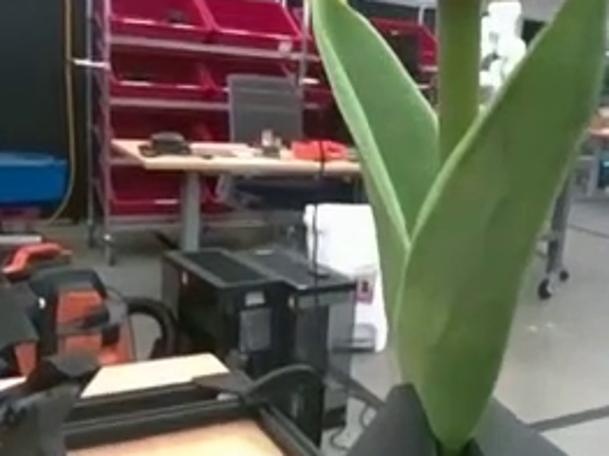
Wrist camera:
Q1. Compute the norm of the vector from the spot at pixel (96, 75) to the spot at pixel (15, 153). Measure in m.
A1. ~0.69 m

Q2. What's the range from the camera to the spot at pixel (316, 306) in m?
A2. ~2.49 m

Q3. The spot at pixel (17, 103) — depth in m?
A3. ~4.42 m

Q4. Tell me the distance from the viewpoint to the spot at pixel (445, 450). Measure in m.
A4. ~0.08 m

